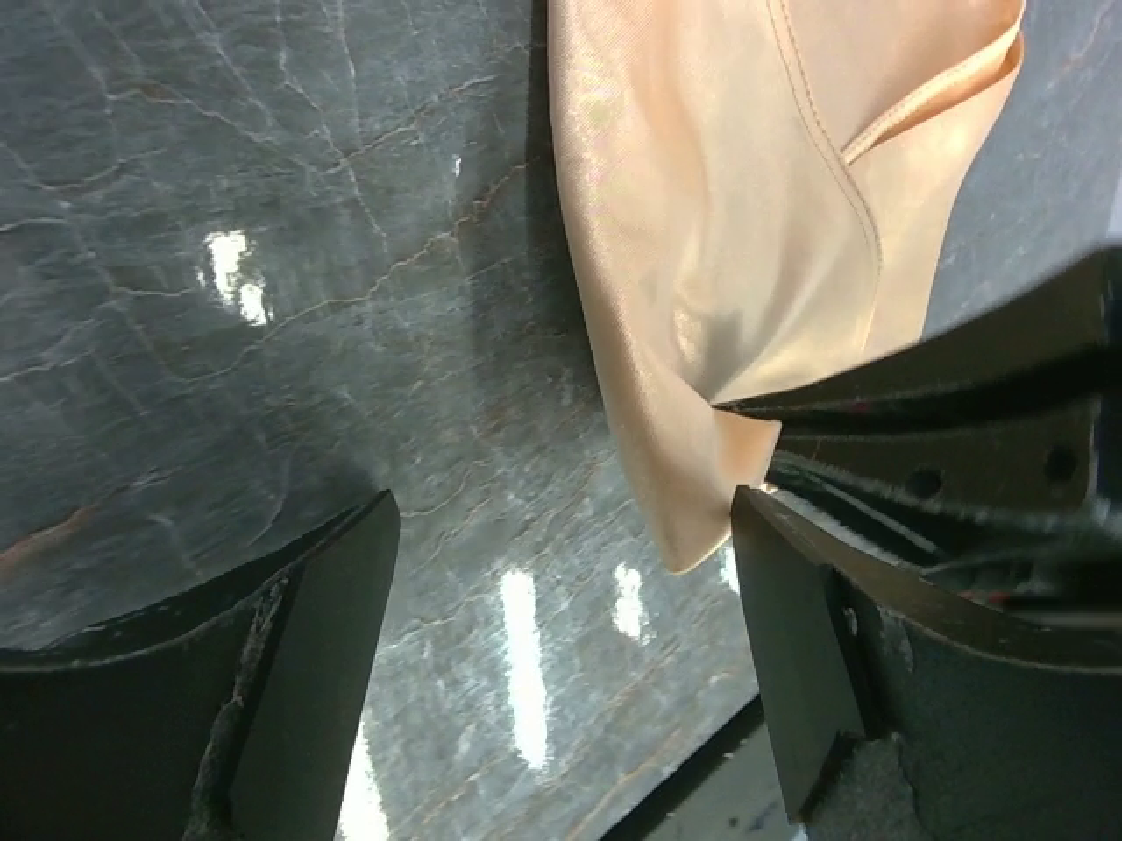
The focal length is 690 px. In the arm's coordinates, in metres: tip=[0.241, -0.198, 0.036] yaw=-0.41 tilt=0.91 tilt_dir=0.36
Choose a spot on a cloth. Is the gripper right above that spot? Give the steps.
Cloth: at (765, 156)
Going straight down, the gripper lands at: (481, 472)
Error right in the image ≈ 0.108 m
Error up in the image ≈ 0.078 m
Image right, in the arm's axes = (cos(yaw), sin(yaw)) = (cos(-0.41), sin(-0.41)) = (0.917, -0.399)
Image up, in the arm's axes = (-sin(yaw), cos(yaw)) = (0.399, 0.917)
Move = error right · image right + error up · image up = 0.108 · (0.917, -0.399) + 0.078 · (0.399, 0.917) = (0.130, 0.028) m
Target = tip + move = (0.241, -0.198) + (0.130, 0.028) = (0.371, -0.170) m
Length of the move = √(0.130² + 0.028²) = 0.133 m
Lined up (within 0.02 m)? 0.133 ≥ 0.02, so no
